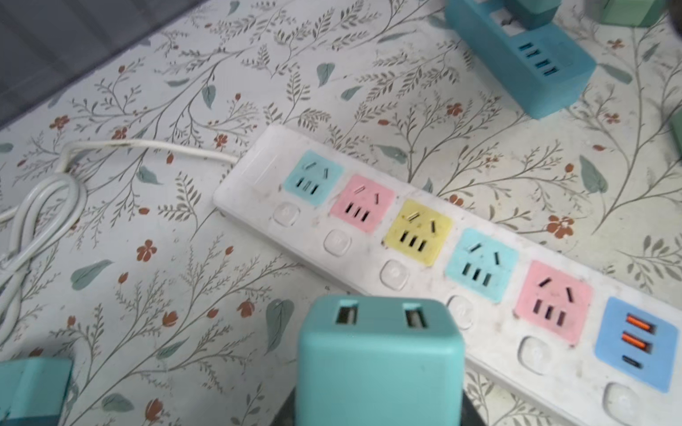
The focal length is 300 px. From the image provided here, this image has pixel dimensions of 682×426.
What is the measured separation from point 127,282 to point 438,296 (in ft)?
0.761

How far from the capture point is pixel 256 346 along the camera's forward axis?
0.204 meters

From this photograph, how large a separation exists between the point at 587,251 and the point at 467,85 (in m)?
0.165

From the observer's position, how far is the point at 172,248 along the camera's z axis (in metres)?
0.252

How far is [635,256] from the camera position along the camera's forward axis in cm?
17.8

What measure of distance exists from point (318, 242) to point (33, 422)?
0.640 feet

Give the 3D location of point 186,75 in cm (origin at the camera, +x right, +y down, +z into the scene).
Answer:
(-16.0, -13.5, 34.4)

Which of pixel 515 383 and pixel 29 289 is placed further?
pixel 29 289

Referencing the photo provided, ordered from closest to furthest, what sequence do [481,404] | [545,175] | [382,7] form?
[481,404], [545,175], [382,7]

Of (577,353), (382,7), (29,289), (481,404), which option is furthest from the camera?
(382,7)

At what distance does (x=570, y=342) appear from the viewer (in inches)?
5.55

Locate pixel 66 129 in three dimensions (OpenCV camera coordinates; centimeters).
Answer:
(-27.1, -7.6, 33.7)

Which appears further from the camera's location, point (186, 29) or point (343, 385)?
point (186, 29)

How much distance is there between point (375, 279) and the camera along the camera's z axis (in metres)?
0.178

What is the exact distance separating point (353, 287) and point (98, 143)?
28.2cm

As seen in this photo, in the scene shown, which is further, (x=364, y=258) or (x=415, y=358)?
(x=364, y=258)

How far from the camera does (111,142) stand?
301 millimetres

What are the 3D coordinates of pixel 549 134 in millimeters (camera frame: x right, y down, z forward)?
(172, -61, 231)

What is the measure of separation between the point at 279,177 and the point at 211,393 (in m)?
0.140

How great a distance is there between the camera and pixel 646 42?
0.253 m

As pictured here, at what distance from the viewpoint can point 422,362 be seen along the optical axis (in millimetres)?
64

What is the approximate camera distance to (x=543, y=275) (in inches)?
6.23

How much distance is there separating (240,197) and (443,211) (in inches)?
5.55
